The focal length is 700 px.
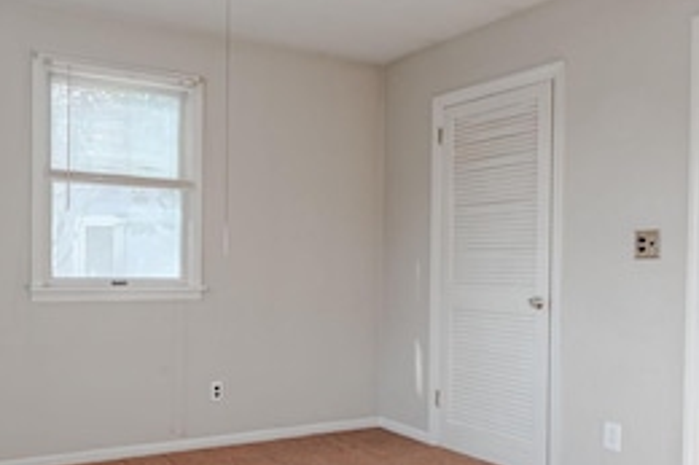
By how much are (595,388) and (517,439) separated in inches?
22.9

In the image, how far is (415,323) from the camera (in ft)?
15.2

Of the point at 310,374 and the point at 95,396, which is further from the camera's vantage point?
the point at 310,374

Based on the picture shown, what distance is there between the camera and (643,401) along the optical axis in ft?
11.2

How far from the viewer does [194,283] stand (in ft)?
13.4

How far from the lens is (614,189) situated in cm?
358

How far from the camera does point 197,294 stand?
409 centimetres

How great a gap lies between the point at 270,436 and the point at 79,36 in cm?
266

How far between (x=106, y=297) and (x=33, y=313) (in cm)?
41

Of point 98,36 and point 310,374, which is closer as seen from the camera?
point 98,36

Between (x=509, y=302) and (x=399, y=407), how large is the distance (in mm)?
1173

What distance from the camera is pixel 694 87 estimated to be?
3.29 meters

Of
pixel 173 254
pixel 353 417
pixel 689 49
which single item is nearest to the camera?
pixel 689 49

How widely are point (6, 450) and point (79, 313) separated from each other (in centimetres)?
82

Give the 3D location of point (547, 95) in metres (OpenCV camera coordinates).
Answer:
(0.98, -0.70, 3.91)

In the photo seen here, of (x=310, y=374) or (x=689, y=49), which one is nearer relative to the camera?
(x=689, y=49)

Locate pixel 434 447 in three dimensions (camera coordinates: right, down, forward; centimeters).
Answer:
(48, 133, 436)

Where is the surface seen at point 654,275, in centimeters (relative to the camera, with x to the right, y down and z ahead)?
(131, 21, 340)

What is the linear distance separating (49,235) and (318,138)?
1897 millimetres

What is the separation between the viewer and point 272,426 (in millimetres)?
4393

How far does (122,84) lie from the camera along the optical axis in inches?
153

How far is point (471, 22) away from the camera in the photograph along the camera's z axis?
421cm

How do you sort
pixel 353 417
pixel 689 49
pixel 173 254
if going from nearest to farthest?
pixel 689 49
pixel 173 254
pixel 353 417
